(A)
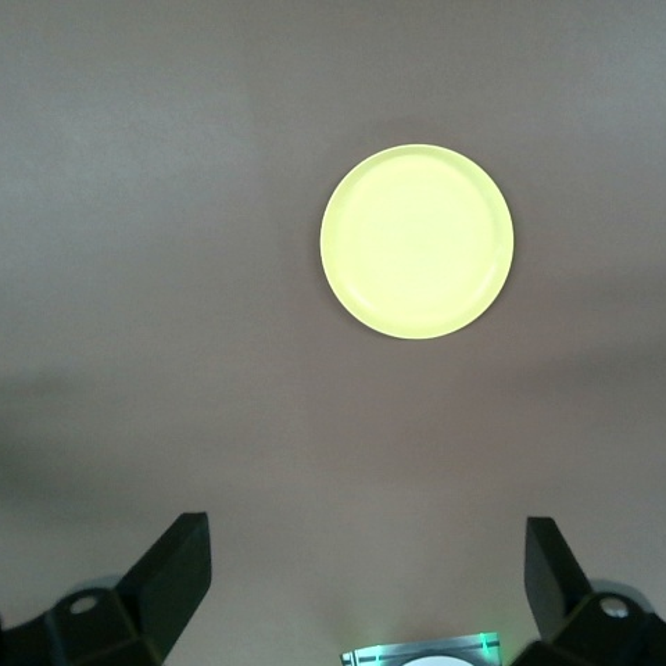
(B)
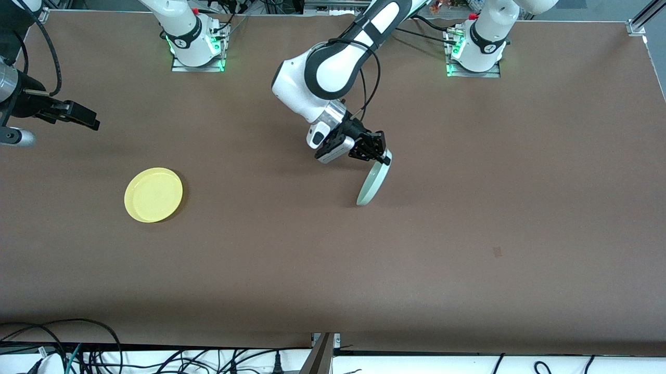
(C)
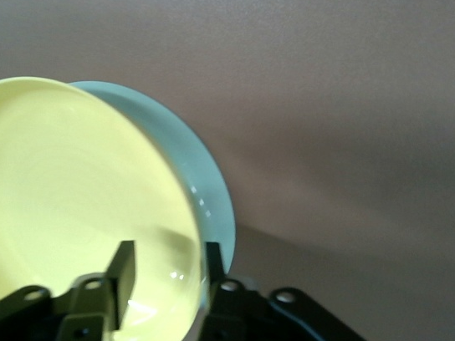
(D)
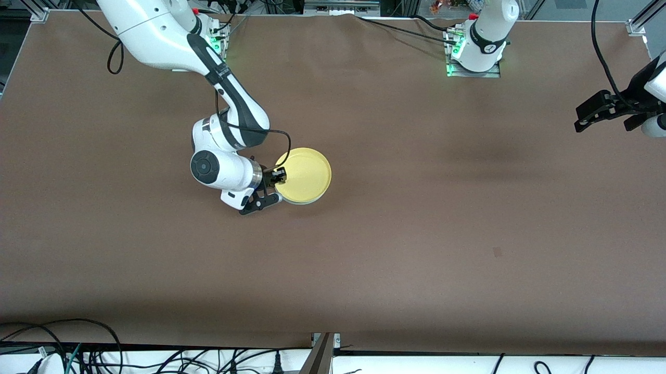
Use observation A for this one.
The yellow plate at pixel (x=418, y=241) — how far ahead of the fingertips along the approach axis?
375 mm

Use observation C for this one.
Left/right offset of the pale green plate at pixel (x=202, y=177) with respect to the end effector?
right: 17 mm

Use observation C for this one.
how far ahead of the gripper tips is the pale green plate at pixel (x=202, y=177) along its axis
22 mm

